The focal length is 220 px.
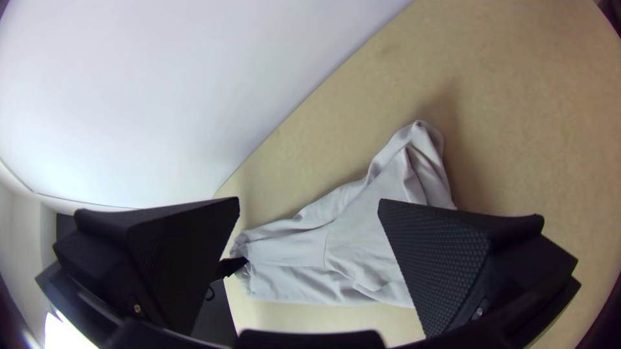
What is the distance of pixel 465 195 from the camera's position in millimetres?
182

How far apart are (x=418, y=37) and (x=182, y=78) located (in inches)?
14.46

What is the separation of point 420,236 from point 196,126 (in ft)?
1.612

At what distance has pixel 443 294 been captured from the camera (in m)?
0.051

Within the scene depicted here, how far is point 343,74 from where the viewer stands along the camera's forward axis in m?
0.340

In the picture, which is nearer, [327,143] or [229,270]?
[327,143]

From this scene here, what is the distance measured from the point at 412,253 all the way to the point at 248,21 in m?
0.318

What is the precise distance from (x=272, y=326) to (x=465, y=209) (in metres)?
0.537

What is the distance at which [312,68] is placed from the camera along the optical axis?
379 millimetres

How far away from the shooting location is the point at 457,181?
18.9 centimetres

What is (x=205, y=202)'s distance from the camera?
3.20 inches

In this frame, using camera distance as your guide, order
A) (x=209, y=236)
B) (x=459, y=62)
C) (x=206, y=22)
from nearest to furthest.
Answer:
(x=209, y=236) < (x=459, y=62) < (x=206, y=22)

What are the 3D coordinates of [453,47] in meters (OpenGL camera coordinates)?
(0.167, 0.116, -0.198)

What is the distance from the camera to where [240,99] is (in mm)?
417

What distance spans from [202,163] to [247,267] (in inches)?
12.84

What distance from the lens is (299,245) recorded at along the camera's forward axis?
365 mm

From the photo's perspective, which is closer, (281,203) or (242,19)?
(242,19)

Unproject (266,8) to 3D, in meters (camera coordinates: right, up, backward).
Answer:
(-0.059, 0.189, -0.256)

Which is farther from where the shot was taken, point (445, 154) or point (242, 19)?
point (242, 19)

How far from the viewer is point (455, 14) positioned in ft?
0.628

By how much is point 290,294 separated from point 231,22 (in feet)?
1.622

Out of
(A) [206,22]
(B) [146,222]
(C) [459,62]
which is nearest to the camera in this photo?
(B) [146,222]

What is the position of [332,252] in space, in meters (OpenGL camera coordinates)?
(0.035, -0.158, -0.307)
